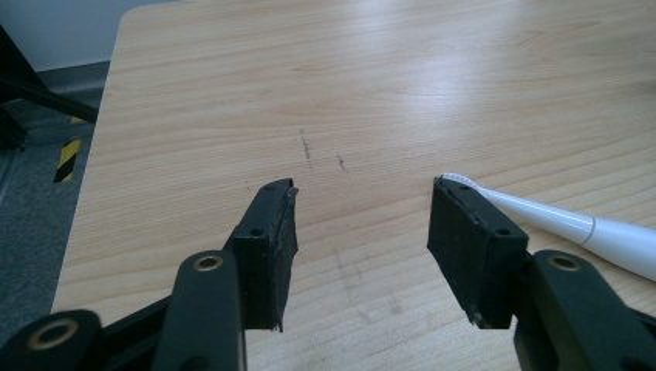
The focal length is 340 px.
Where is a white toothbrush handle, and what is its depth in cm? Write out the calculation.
Pixel: (621, 241)
Edge pixels: (618, 264), (633, 225)
Apparent span = sqrt((633 - 618)^2 + (264 - 225)^2) = 42 px
Real span: about 2.1 cm
Distance = focal length * real span / apparent span = 340 * 2.1 / 42 = 17.0 cm
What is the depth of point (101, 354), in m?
0.056
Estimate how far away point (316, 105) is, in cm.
26.6
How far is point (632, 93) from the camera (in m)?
0.272
